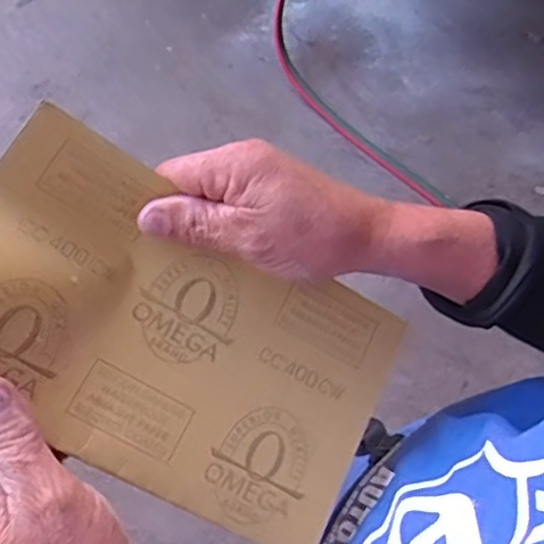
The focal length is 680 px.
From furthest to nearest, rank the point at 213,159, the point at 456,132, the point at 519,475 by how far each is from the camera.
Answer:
1. the point at 456,132
2. the point at 213,159
3. the point at 519,475

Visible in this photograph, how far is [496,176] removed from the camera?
161.4 cm

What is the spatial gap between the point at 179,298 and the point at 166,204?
0.05 meters

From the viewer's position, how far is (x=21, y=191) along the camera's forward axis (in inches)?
12.84

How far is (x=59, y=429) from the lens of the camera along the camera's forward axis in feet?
1.08

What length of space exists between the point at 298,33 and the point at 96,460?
1592 mm

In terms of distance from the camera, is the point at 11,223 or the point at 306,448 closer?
the point at 11,223

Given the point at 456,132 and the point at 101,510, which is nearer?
the point at 101,510

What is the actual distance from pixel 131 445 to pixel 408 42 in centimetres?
161.8

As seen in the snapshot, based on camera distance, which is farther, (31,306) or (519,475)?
(31,306)

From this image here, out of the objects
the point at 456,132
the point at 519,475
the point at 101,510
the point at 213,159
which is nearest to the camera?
the point at 519,475

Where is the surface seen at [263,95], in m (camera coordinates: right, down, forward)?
(-0.020, -0.440, 1.661)

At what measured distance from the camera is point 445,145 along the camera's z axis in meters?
1.63

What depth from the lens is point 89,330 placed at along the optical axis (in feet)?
1.10

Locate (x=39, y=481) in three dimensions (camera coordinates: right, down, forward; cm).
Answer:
(-9.6, 8.6, 29.5)

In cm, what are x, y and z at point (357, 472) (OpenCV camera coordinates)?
(5.8, 13.4, 46.4)

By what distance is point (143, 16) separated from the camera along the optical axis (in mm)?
1782

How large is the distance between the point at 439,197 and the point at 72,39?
3.323ft

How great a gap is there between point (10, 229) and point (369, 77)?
1.50 metres

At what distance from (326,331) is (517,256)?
111 mm

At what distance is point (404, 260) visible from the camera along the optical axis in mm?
355

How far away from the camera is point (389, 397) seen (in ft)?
4.56

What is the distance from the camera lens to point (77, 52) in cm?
171.8
